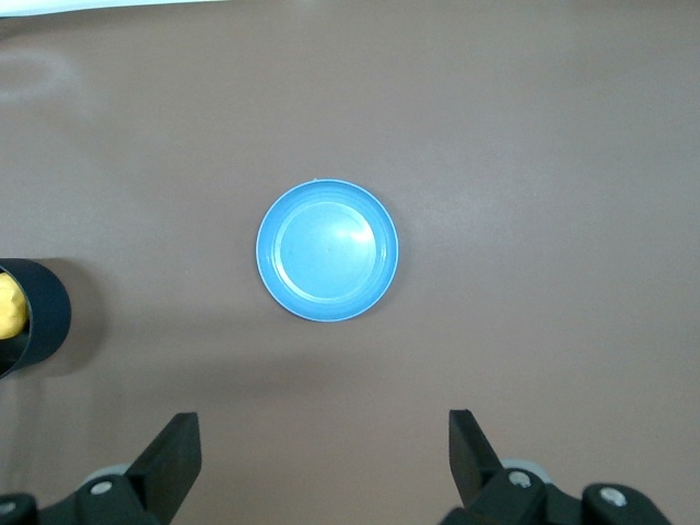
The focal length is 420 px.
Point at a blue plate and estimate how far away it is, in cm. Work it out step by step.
Position in the image: (326, 235)
Edges: (328, 179), (328, 321)
Size in pixels = 321 - 179 = 142 px
Real size: about 19.8 cm
Depth = focal length * real size / size in pixels = 420 * 19.8 / 142 = 58.6 cm
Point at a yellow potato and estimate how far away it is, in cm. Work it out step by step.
Position in the image: (13, 301)
Edges: (14, 281), (14, 336)
Size in pixels = 336 - 281 = 55 px
Real size: about 7.8 cm
Depth = focal length * real size / size in pixels = 420 * 7.8 / 55 = 59.6 cm
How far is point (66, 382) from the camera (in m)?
0.62
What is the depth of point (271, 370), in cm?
61.5
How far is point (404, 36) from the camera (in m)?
0.60
